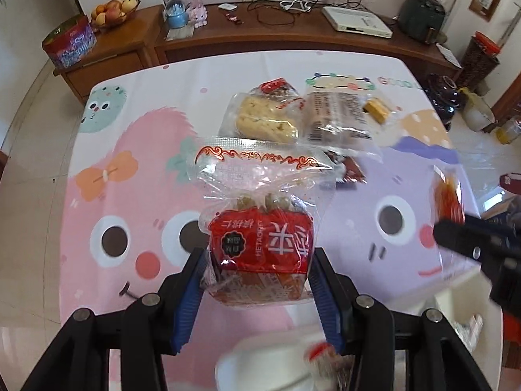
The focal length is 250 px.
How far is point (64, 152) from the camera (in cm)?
111.8
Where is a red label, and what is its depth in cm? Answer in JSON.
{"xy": [250, 241], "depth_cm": 9.5}
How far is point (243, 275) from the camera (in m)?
0.095
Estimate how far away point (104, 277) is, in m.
0.256
